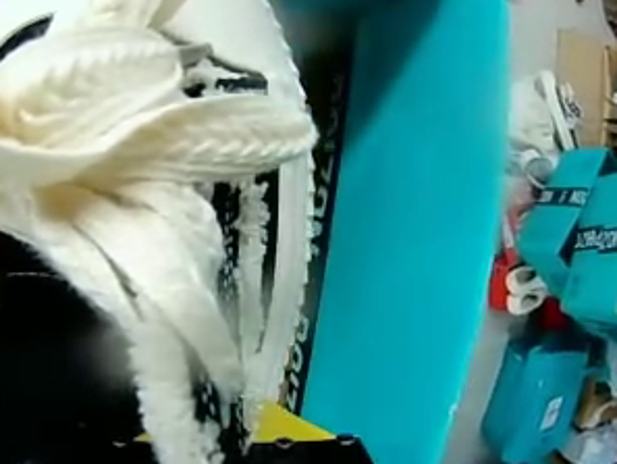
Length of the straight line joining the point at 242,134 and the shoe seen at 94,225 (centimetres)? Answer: Approx. 3.1 cm.
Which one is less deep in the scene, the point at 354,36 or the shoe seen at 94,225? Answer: The shoe seen at 94,225.
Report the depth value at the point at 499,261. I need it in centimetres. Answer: Approx. 119.0 cm.
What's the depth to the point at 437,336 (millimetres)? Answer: Approx. 165 mm.
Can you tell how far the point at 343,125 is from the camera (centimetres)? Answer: Approx. 25.0 cm.
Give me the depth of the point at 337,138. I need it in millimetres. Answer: Approx. 256 mm.
